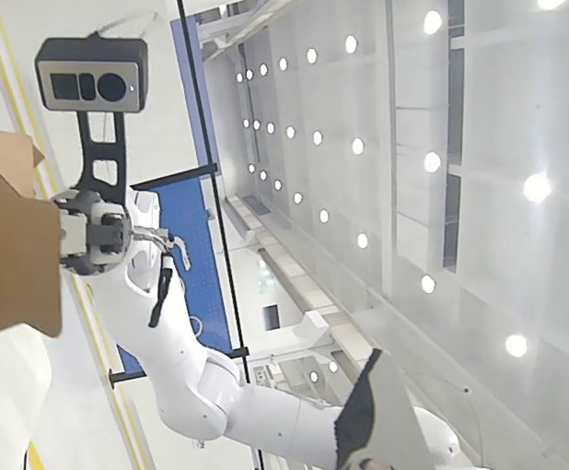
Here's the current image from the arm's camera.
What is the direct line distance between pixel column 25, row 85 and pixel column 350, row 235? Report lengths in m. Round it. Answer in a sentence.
The segment joining pixel column 25, row 85 and pixel column 350, row 235 has a length of 5.17 m.

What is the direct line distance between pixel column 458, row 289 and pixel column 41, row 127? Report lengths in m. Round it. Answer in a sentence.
The segment joining pixel column 458, row 289 and pixel column 41, row 127 has a length of 4.65 m.

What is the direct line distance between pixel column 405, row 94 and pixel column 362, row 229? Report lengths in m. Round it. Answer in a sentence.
The segment joining pixel column 405, row 94 and pixel column 362, row 229 has a length of 1.76 m.

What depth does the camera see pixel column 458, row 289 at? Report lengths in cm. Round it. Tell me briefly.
Pixel column 458, row 289 sits 559 cm from the camera.

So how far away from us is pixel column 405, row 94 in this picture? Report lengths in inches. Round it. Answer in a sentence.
Measured from the camera, pixel column 405, row 94 is 233 in away.

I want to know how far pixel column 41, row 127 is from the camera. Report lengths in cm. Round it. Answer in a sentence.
From the lens, pixel column 41, row 127 is about 279 cm away.

